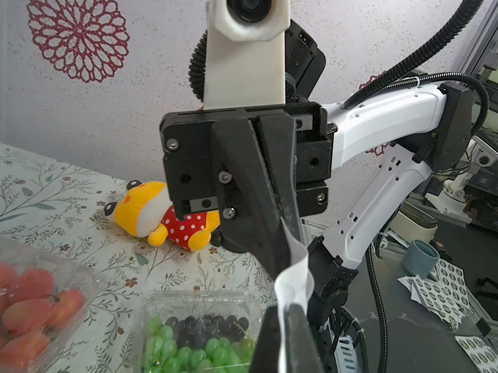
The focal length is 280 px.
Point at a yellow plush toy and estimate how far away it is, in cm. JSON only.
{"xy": [143, 212], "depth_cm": 50.7}
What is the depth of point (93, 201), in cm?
58.0
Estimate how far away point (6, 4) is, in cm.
58.1
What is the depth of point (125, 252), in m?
0.502
